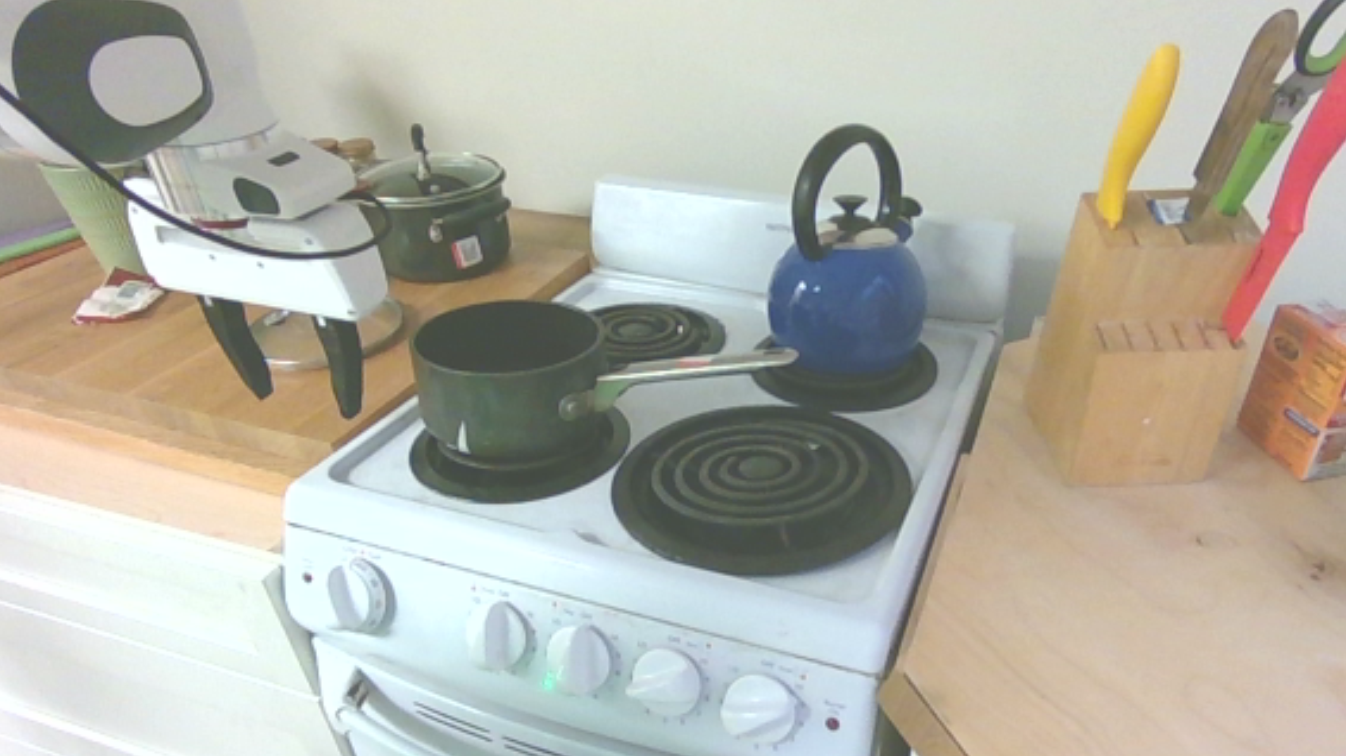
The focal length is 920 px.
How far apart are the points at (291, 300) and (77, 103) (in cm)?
18.8
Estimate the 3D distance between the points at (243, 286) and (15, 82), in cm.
20.6
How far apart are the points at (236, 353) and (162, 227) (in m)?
0.10
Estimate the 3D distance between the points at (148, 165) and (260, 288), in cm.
10.1
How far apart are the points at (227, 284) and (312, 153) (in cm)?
12.4
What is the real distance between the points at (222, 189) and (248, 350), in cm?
16.9
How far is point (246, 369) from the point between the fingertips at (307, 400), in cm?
5.1
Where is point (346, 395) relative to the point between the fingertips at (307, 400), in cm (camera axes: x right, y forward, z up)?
4.5, -3.2, 0.1
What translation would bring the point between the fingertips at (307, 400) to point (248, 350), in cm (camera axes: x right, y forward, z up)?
-3.9, -1.5, 3.8
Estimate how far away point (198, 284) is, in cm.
67.9
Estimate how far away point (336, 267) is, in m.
0.62
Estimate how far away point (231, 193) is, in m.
0.59
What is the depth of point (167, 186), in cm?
59.7
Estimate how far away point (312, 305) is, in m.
0.65
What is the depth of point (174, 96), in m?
0.53
